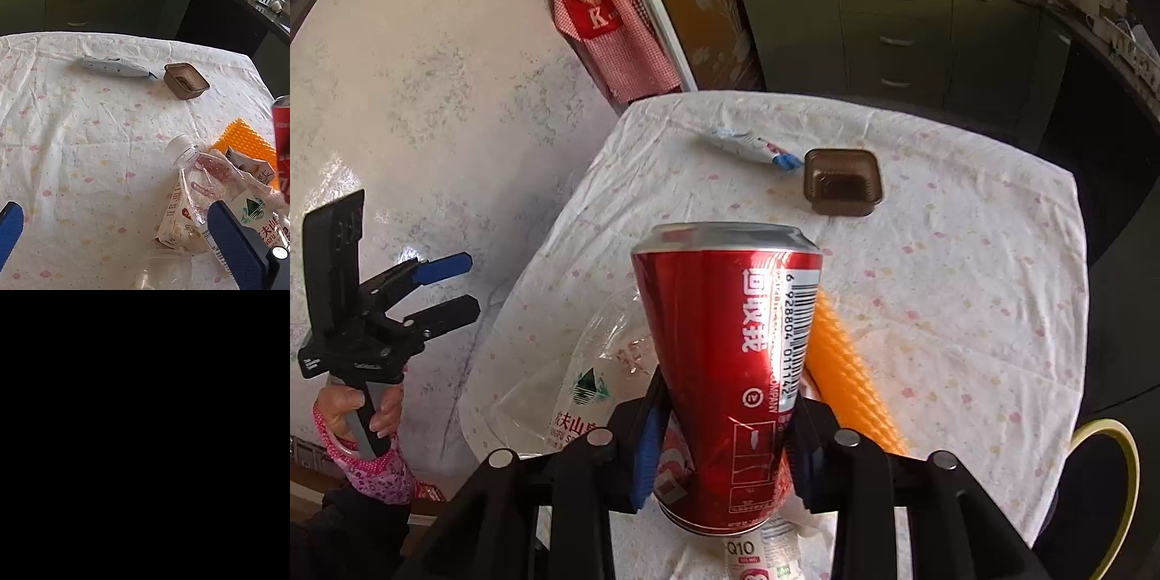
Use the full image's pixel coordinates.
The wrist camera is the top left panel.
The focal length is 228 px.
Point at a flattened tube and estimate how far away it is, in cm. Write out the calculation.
Location: (118, 68)
Endpoints: (82, 64), (148, 70)
Size in the image = √((148 − 82)² + (70 − 64)²) = 66 px
Real size ≈ 10.5 cm
Distance from the camera = focal length × real size ÷ size in the image = 228 × 10.5 ÷ 66 = 36.3 cm
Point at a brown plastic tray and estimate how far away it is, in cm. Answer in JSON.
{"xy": [187, 81], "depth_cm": 36.7}
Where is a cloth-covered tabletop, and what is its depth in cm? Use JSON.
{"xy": [78, 158], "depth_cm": 26.3}
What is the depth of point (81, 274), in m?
0.19
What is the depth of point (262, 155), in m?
0.26
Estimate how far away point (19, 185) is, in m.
0.23
